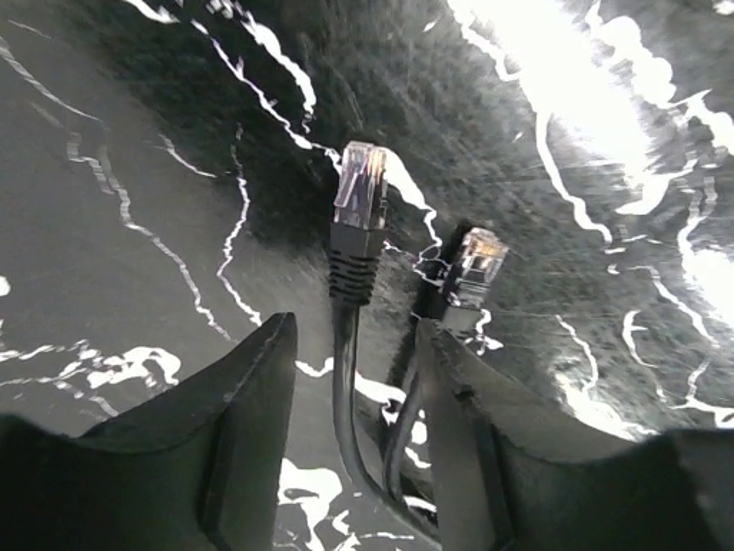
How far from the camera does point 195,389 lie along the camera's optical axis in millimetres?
91

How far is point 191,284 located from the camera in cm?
17.2

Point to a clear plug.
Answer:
(362, 186)

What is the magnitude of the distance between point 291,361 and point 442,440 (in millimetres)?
52

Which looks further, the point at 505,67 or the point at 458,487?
the point at 505,67

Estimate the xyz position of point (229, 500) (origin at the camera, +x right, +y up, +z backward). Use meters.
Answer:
(-0.019, -0.030, -0.076)

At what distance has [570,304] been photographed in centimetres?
18.4

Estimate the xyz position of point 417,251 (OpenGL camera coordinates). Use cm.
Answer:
(1.5, 0.7, -17.0)

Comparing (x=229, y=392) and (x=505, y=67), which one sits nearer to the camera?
(x=229, y=392)

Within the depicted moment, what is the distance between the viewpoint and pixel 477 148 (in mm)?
155

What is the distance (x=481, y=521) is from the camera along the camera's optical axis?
0.220 ft

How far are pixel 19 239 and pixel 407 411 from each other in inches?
5.29

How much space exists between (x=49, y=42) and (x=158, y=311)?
0.267 feet

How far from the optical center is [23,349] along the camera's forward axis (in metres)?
0.180

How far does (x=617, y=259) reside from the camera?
17.6 cm

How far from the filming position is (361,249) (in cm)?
14.9

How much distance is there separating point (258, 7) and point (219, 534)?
117mm

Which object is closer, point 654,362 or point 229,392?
point 229,392
